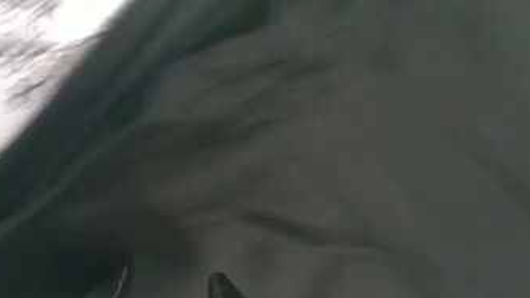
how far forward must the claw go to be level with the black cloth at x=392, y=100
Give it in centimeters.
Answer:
3.3
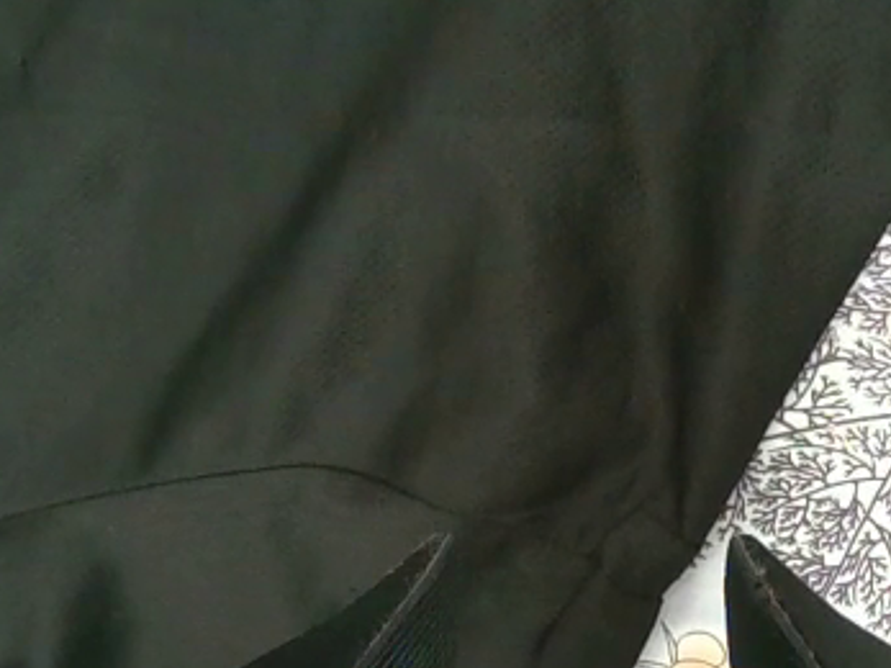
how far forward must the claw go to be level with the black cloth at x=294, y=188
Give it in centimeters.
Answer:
7.6
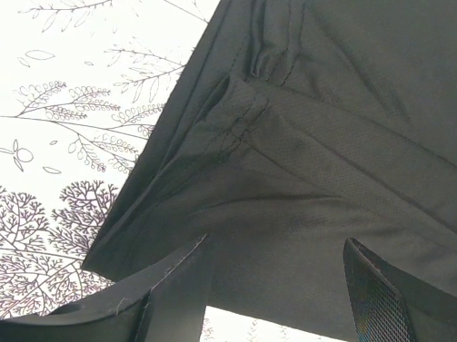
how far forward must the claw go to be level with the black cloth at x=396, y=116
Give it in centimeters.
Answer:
6.5
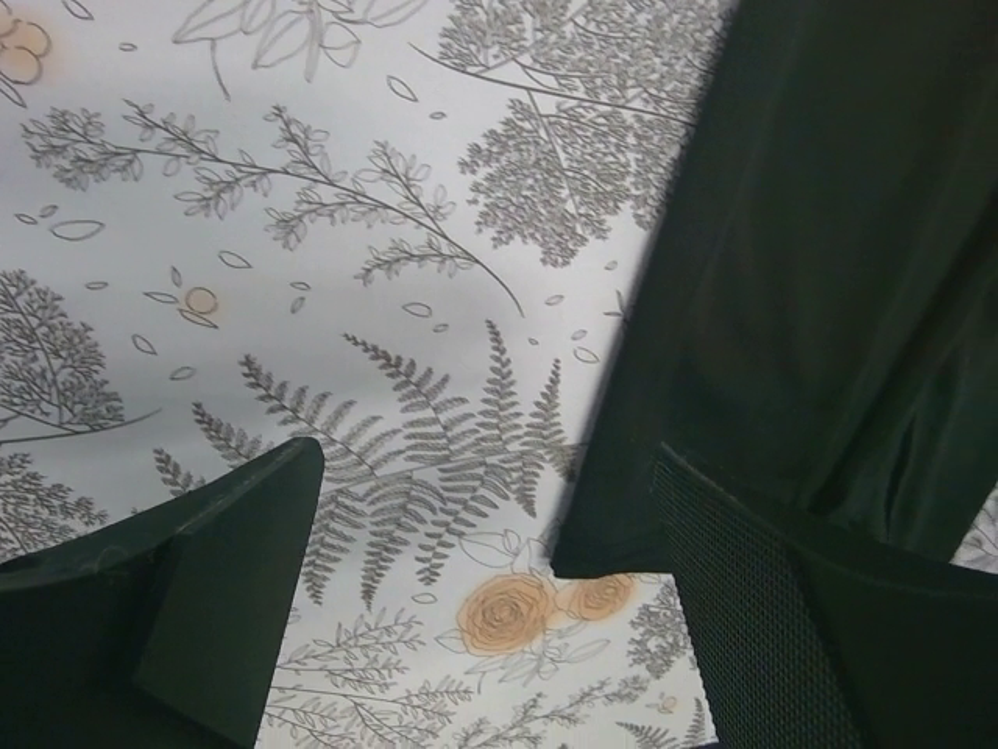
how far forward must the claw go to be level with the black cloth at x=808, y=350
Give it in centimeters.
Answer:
7.3
